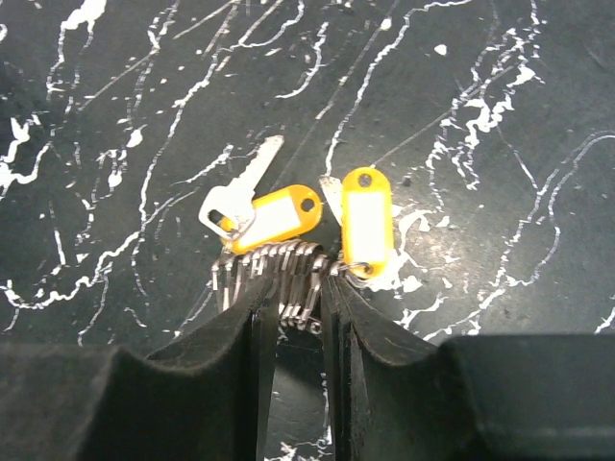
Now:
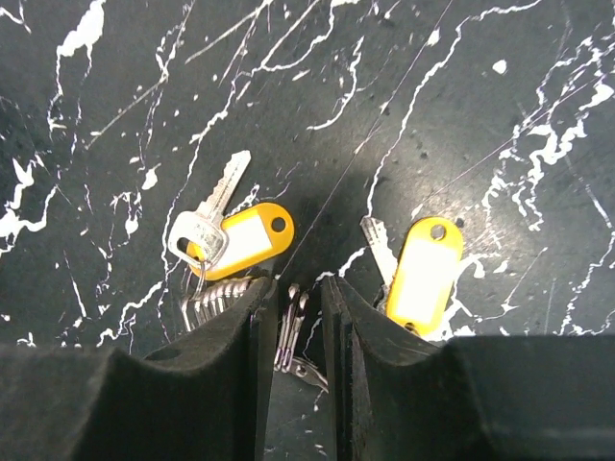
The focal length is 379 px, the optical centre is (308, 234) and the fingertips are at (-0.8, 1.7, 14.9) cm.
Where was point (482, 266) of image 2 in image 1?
[427, 221]
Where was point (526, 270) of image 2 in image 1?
[464, 225]
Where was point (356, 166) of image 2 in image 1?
[317, 130]
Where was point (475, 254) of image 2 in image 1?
[420, 209]
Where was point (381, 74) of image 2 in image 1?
[341, 53]
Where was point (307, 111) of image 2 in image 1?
[276, 82]
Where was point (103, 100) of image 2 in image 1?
[99, 68]
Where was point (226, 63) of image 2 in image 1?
[209, 40]
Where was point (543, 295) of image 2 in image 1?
[480, 248]
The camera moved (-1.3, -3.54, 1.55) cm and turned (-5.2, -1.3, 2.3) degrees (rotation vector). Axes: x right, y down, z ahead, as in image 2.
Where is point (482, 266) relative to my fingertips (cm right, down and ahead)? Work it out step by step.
In image 1: (427, 221)
Lens distortion: small
Without the rotation = (427, 221) rotated by (5.2, 1.3, -2.3) degrees = (436, 181)
Shift in y = 181 - 266 = -85 px
Pixels from centre = 181 - 234 = -53 px
Depth = (focal length * move down - pixels from centre * move ahead) / shift = (379 * (-3.54) - (-53) * 1.55) / (-85) = (-1341.66 - (-82.15)) / (-85) = -1259.51 / (-85) = 14.8 cm
Right of the camera = (x - centre x) * depth / focal length = (482 - 308) * 14.8 / 379 = 6.8 cm
Down from the camera = (y - centre y) * depth / focal length = (266 - 234) * 14.8 / 379 = 1.2 cm
From the fingertips = (right, down, depth) - fingertips = (6.8, 1.2, 14.8) - (-0.8, 1.7, 14.9) = (7.6, -0.5, -0.1) cm
Between the fingers? no
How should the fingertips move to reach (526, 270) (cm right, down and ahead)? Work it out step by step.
In image 1: (464, 225)
Lens distortion: small
Without the rotation = (464, 225) rotated by (5.2, 1.3, -2.3) degrees = (474, 184)
Shift in y = 184 - 270 = -86 px
Pixels from centre = 184 - 234 = -50 px
Depth = (focal length * move down - pixels from centre * move ahead) / shift = (379 * (-3.54) - (-50) * 1.55) / (-86) = (-1341.66 - (-77.5)) / (-86) = -1264.16 / (-86) = 14.7 cm
Right of the camera = (x - centre x) * depth / focal length = (526 - 308) * 14.7 / 379 = 8.5 cm
Down from the camera = (y - centre y) * depth / focal length = (270 - 234) * 14.7 / 379 = 1.4 cm
From the fingertips = (right, down, depth) - fingertips = (8.5, 1.4, 14.7) - (-0.8, 1.7, 14.9) = (9.3, -0.3, -0.2) cm
Between the fingers? no
